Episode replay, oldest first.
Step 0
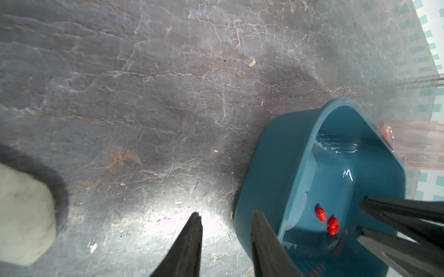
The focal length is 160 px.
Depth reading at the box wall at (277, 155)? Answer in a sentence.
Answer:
The distance from the camera to the box wall at (277, 155) is 12.9 centimeters.
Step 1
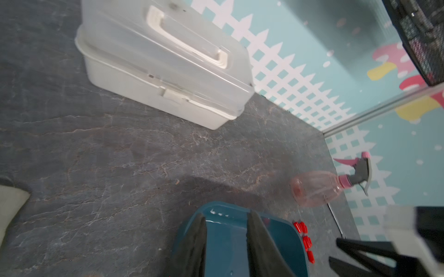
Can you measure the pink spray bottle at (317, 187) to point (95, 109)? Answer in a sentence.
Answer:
A straight line from the pink spray bottle at (317, 187) to point (95, 109) would be 49.4 centimeters long.
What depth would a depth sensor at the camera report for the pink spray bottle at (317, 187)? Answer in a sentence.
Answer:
Along the camera's viewing axis, the pink spray bottle at (317, 187) is 39.8 centimeters out.
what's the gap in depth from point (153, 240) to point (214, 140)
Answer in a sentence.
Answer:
Behind point (153, 240), at a greater camera distance, sits point (214, 140), by 13.6 centimeters.
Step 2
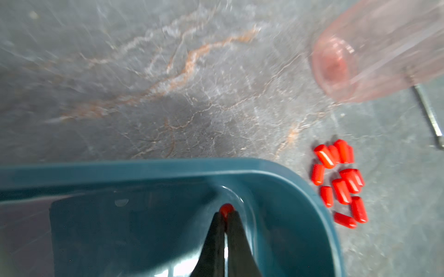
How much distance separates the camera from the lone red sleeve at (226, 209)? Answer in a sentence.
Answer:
The lone red sleeve at (226, 209) appears at a camera distance of 9.5 centimeters.
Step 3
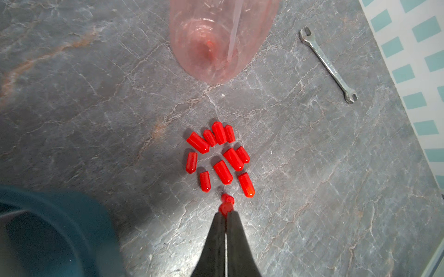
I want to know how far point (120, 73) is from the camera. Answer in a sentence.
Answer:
The estimated depth of point (120, 73) from the camera is 14.5 centimeters.
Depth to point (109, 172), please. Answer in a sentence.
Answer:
Point (109, 172) sits 13.0 centimeters from the camera.
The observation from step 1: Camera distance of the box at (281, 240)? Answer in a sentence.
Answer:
The range from the camera to the box at (281, 240) is 31.1 centimeters.
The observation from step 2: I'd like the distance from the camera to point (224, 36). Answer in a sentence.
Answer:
Seen from the camera, point (224, 36) lies at a depth of 13.8 centimeters.
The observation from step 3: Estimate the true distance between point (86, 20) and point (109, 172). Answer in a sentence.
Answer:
The distance separating point (86, 20) and point (109, 172) is roughly 13.3 centimeters.
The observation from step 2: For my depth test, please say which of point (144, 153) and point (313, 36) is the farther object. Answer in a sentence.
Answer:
Checking point (144, 153) against point (313, 36), the farther from the camera turns out to be point (313, 36).
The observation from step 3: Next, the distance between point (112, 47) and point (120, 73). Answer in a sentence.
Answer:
The Euclidean distance from point (112, 47) to point (120, 73) measures 2.6 centimeters.
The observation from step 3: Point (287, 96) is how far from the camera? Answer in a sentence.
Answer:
The distance from the camera to point (287, 96) is 20.7 centimeters.
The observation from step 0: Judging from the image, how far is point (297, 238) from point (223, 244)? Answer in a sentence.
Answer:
distance from point (297, 238) to point (223, 244) is roughly 11.2 centimeters
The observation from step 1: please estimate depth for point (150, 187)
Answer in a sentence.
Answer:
The distance from the camera to point (150, 187) is 23.9 centimeters.
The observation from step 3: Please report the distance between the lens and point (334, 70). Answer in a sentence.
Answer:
From the look of it, point (334, 70) is 24.0 centimeters from the camera.
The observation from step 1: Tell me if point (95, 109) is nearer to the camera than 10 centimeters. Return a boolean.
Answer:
false
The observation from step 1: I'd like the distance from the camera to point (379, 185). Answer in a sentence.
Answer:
The distance from the camera to point (379, 185) is 62.3 centimeters.
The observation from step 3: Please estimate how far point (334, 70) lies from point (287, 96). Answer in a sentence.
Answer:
The Euclidean distance from point (334, 70) to point (287, 96) measures 10.4 centimeters.
